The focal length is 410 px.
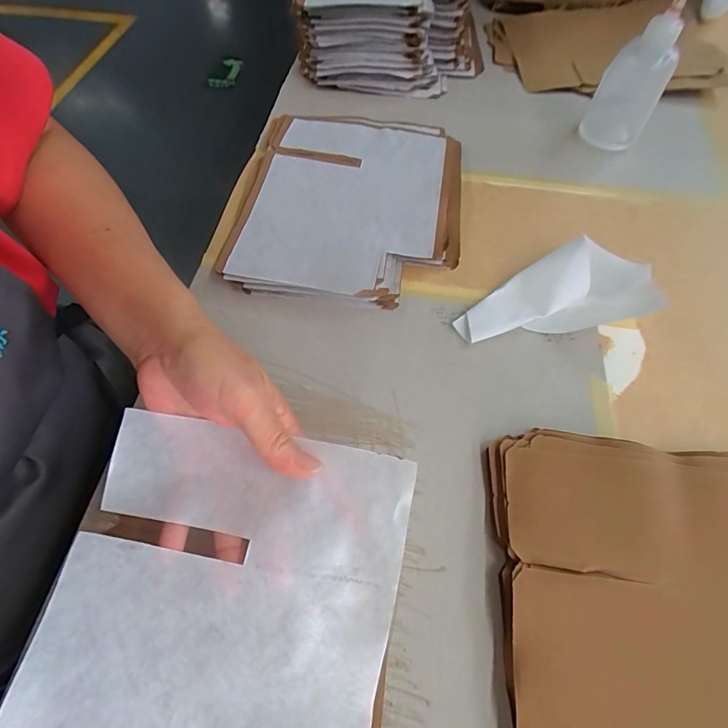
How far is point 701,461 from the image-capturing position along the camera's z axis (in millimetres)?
280

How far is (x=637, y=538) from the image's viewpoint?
25.5 centimetres

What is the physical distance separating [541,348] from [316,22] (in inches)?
17.68

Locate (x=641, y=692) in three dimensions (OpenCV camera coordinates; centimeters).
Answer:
(15.1, 17.9, 22.1)

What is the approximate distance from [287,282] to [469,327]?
0.530 ft

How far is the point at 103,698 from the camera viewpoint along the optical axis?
0.659ft

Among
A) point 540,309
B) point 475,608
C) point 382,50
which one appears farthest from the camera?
point 382,50

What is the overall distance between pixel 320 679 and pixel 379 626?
0.043 m

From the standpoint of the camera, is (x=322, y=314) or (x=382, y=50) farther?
(x=382, y=50)

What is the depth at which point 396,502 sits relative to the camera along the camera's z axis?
0.234 meters

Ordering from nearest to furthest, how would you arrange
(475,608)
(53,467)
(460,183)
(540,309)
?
1. (475,608)
2. (53,467)
3. (540,309)
4. (460,183)

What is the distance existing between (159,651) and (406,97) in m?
0.602

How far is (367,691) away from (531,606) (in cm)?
10.6

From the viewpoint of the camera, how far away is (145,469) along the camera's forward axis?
243mm

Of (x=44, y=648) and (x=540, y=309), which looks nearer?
(x=44, y=648)

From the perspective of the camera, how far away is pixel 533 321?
35.1 centimetres

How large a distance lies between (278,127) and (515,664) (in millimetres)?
525

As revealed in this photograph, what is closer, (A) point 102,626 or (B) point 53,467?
(A) point 102,626

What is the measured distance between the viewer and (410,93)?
52.0cm

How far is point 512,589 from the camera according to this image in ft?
0.811

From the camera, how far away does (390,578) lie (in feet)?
0.746

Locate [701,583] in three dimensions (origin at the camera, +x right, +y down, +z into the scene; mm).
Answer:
(202, 132, 243)

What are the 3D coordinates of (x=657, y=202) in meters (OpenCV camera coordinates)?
(0.311, -0.171, 0.432)
